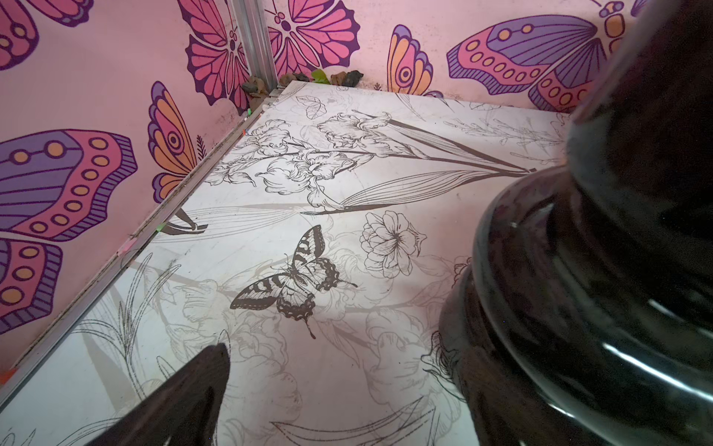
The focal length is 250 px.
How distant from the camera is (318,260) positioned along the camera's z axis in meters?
0.203

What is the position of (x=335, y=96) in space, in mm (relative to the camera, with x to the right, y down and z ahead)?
(-14, -170, 371)

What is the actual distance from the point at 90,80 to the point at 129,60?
0.043 metres

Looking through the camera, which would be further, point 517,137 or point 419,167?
point 517,137

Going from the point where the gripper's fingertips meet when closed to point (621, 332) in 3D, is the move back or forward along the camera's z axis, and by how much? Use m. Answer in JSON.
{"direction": "back", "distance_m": 0.032}

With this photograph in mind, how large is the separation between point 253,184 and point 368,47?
0.894ft

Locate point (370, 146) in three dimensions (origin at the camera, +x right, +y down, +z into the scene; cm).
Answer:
(2.9, -8.0, 29.5)

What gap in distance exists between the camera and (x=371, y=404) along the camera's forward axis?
0.145 m

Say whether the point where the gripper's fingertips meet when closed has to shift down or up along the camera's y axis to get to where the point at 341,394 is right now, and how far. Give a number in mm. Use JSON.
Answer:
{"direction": "down", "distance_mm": 48}

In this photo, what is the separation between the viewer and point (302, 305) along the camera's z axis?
0.181 metres

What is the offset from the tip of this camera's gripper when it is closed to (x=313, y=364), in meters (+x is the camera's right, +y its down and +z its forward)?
(-0.020, 0.036, 0.063)

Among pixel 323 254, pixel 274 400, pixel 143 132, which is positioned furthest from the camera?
pixel 143 132

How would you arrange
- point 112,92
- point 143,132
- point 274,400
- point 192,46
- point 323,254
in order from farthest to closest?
point 192,46 > point 143,132 > point 112,92 > point 323,254 > point 274,400

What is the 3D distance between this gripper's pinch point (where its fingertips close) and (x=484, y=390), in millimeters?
48

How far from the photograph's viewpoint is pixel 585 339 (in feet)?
0.229

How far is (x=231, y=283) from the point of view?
193mm

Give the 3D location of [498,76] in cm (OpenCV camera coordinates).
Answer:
(21.8, -18.8, 35.3)

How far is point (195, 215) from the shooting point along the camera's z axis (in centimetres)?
23.5

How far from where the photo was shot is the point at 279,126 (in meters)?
0.324

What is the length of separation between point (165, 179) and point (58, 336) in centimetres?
18.5

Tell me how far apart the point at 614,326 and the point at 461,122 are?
1.005ft

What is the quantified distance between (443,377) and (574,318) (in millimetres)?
104

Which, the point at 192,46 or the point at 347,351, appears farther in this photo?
the point at 192,46

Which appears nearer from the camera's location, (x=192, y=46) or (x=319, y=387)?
(x=319, y=387)

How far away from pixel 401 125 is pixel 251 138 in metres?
0.188

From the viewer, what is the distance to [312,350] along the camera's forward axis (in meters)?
0.164

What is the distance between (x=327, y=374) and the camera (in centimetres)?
15.5
